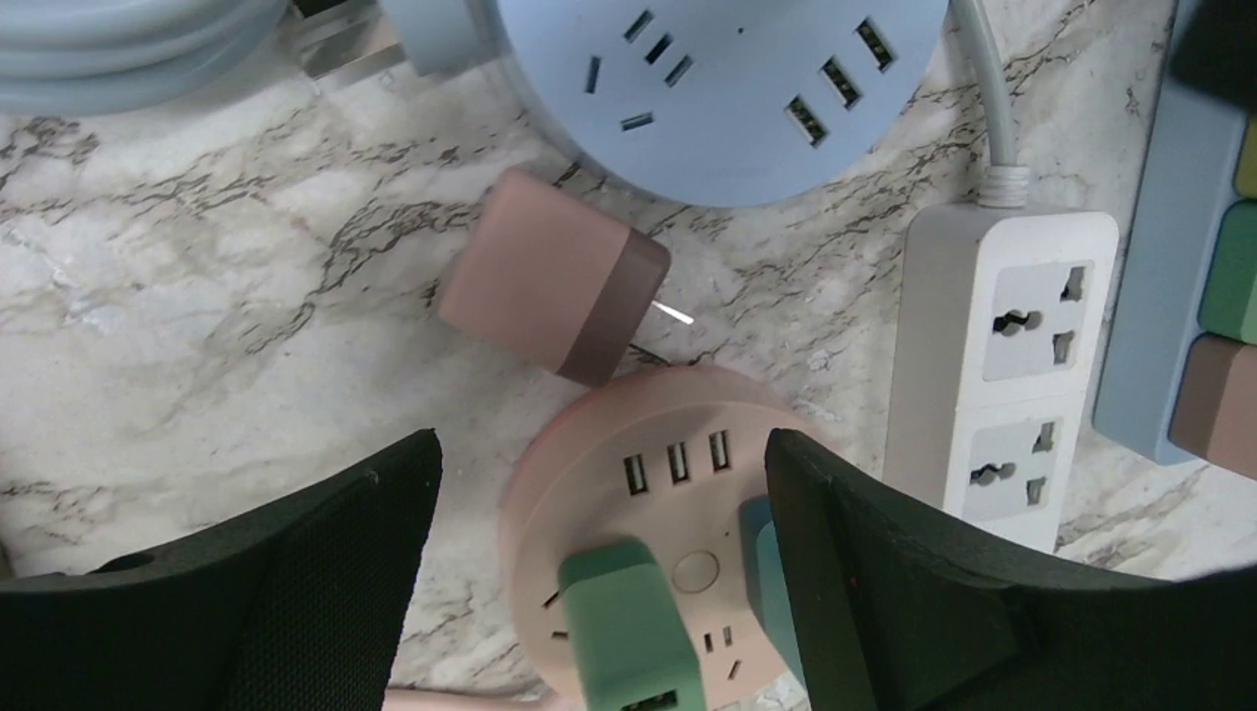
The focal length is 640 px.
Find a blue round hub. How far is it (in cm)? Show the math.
Position in the image: (727, 104)
Endpoints: (525, 103), (906, 103)
Span in the image = 906 - 525 = 381 px
True span ~ 9.2 cm
Distance from the camera = focal length * true span / span in the image = 640 * 9.2 / 381 = 15.5 cm
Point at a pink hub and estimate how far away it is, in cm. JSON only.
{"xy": [676, 483], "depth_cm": 17.6}
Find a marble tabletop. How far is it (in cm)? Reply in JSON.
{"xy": [178, 296], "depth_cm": 15.7}
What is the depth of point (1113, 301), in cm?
23.1
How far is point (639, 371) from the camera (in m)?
0.19
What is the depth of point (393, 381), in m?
0.18
